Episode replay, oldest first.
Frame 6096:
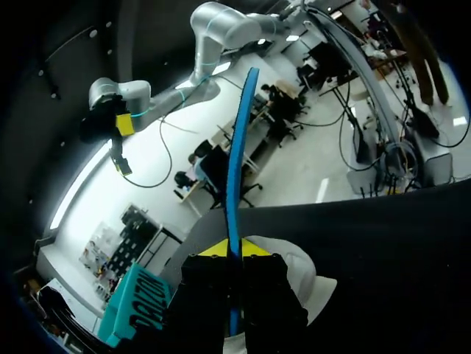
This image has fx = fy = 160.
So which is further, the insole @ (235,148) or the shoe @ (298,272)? The more distant is the shoe.
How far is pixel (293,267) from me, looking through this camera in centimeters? It's roughly 12.1 centimetres from the lens.
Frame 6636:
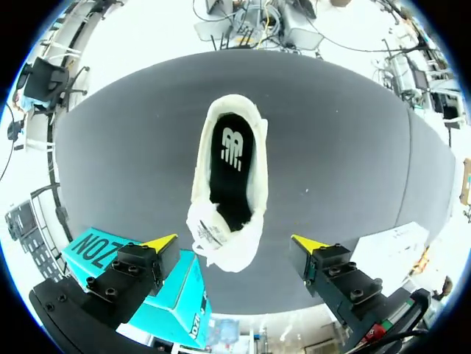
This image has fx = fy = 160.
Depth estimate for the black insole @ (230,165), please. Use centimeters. 22.1 centimetres, roughly.
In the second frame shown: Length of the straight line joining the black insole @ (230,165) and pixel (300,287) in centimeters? Just about 38.2 centimetres.
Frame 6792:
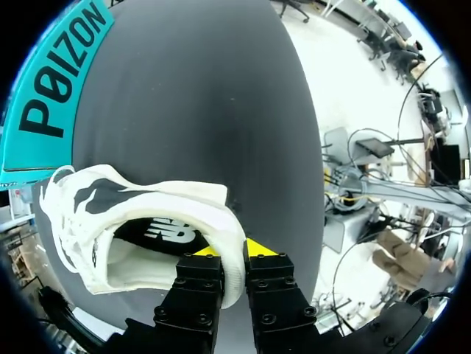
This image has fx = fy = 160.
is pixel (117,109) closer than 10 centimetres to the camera No.
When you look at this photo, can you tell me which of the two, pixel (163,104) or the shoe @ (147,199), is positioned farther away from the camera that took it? Pixel (163,104), by depth.
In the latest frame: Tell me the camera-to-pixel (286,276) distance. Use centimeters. Looks like 7.4 centimetres.
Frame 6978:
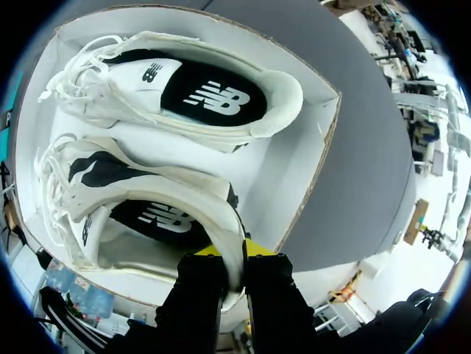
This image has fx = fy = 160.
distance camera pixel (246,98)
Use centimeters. 13.6 centimetres.
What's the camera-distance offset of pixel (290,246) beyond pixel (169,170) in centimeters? It's 11.4 centimetres deeper.
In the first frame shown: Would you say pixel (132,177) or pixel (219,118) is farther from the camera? pixel (219,118)
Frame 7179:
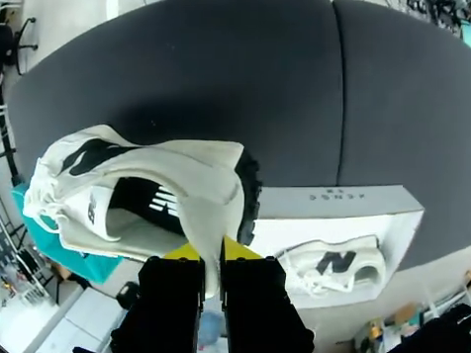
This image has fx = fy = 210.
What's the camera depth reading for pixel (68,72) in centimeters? I'd say 37.2 centimetres.
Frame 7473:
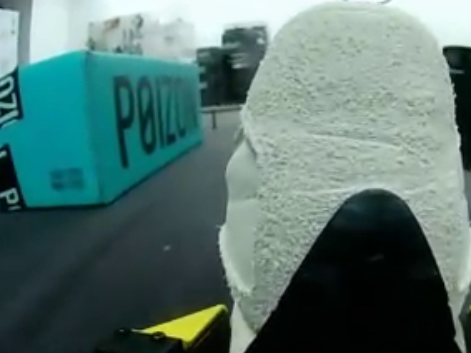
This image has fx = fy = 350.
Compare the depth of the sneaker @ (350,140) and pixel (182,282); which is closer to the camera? The nearer one is the sneaker @ (350,140).
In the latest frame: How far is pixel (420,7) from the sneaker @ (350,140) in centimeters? Around 337.6 centimetres.
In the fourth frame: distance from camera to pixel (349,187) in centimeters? Around 28.8 centimetres.
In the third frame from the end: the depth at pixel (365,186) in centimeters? Depth: 31.0 centimetres.
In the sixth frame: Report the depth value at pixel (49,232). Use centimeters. That's 29.6 centimetres.
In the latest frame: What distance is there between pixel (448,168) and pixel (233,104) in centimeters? Roughly 271.0 centimetres.
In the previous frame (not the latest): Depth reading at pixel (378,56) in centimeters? 27.8 centimetres from the camera.
